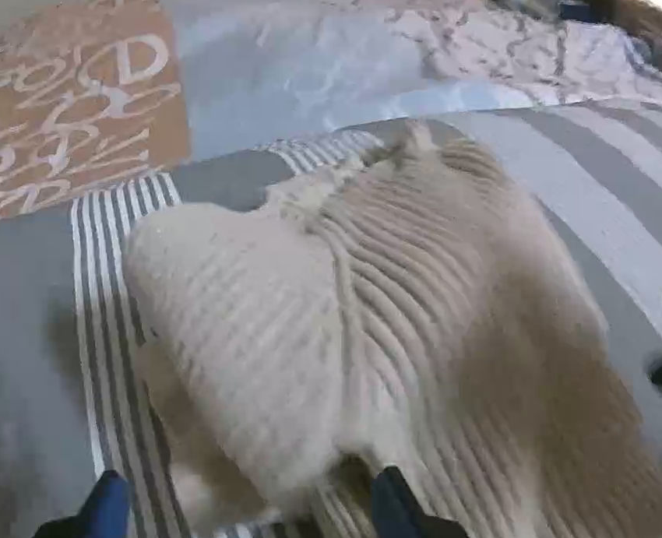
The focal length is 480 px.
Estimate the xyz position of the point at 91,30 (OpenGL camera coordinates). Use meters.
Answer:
(-0.616, 0.695, -1.096)

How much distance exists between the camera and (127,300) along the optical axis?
27.0 cm

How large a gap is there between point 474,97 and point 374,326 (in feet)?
2.00

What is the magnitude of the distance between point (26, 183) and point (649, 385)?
91.6 cm

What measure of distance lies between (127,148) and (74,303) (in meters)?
0.60

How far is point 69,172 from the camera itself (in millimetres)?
746

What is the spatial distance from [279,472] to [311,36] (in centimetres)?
100.8

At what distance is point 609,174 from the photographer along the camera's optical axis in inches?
15.91

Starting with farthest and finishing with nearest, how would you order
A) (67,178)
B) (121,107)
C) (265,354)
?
(121,107) > (67,178) > (265,354)

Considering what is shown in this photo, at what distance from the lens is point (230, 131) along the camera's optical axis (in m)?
0.78

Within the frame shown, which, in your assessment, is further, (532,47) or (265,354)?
(532,47)

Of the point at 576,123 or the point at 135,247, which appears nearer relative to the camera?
the point at 135,247

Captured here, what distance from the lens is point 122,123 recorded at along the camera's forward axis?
2.799 feet

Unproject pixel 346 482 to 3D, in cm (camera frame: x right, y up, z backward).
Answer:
(0.7, -6.9, -14.6)

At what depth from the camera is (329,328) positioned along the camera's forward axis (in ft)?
0.51

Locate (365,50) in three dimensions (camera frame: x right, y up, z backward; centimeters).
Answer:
(8.7, 45.7, -92.9)

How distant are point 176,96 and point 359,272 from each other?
870mm

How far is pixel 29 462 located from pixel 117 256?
15.2cm

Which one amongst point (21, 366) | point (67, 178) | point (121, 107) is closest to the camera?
point (21, 366)

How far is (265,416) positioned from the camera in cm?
13.7

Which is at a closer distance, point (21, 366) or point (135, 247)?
point (135, 247)

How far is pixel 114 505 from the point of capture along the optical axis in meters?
0.09

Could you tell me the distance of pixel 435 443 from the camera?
151 mm
